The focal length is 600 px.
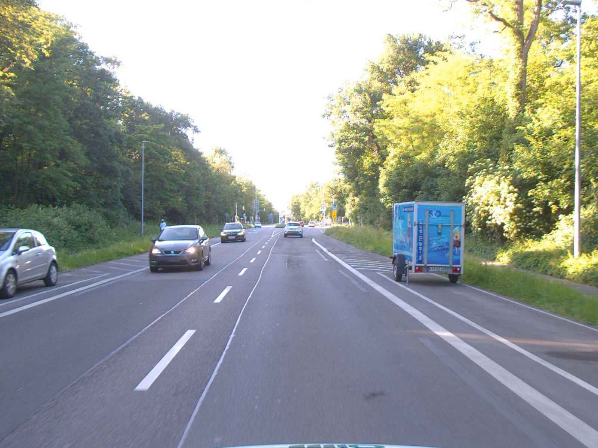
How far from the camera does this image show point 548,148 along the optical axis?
25.9m

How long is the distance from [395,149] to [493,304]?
3968cm

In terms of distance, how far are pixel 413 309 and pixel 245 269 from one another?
31.2ft

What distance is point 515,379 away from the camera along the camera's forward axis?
6093 millimetres

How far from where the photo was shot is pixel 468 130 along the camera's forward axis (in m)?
35.9

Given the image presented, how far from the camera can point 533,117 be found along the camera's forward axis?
92.8 feet

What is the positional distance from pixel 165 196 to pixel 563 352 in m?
64.2

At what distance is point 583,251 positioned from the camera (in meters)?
21.2

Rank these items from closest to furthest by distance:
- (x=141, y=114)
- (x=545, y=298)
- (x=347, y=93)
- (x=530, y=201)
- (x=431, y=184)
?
1. (x=545, y=298)
2. (x=530, y=201)
3. (x=431, y=184)
4. (x=347, y=93)
5. (x=141, y=114)

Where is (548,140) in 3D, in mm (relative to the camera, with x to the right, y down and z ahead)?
(10622, -3381, 25604)

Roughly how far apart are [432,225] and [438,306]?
454 centimetres

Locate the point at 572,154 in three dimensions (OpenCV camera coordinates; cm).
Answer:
(989, -239, 2170)

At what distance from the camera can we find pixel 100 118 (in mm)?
48853

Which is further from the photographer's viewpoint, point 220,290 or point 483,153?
point 483,153

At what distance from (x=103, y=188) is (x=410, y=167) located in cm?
2446

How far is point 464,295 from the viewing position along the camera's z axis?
43.8ft

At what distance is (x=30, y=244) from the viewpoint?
1440cm

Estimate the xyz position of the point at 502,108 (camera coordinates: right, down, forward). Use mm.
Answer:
(10987, -5911, 32364)

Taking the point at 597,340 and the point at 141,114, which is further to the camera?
the point at 141,114

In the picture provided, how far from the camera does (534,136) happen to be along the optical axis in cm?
2729

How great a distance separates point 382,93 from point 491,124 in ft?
106

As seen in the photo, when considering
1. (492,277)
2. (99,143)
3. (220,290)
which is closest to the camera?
(220,290)

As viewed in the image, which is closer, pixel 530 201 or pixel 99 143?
pixel 530 201
